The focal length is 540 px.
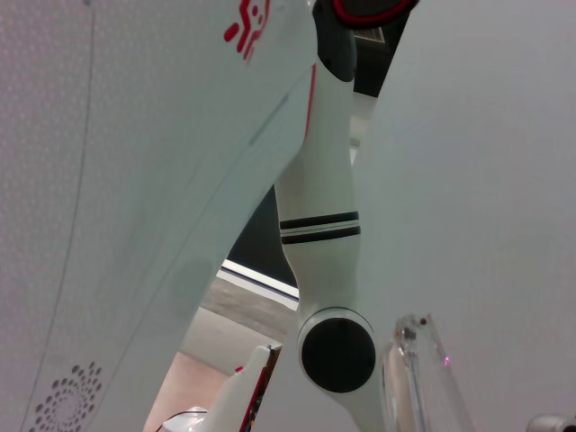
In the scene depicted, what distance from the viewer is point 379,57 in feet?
11.404

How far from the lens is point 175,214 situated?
24.6cm

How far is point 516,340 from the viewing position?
0.698m

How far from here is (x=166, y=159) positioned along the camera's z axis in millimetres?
218

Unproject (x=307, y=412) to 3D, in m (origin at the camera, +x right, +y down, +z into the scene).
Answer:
(0.018, 0.268, 0.754)

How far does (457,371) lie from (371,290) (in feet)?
0.493

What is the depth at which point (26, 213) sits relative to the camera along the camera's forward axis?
6.60 inches

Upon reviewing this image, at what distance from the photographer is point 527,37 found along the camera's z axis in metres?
0.752

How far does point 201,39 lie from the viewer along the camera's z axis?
202mm

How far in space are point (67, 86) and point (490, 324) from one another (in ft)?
2.152

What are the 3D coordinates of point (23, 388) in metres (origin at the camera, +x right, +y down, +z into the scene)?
(-0.096, 0.060, 0.195)

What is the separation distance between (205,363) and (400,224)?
2.614 meters

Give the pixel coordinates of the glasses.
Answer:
[418,379]

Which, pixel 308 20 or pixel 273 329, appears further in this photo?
pixel 273 329

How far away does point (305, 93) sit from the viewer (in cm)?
34.8

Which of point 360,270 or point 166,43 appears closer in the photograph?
point 166,43

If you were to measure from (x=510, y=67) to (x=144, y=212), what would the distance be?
672 mm

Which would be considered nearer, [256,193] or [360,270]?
[256,193]
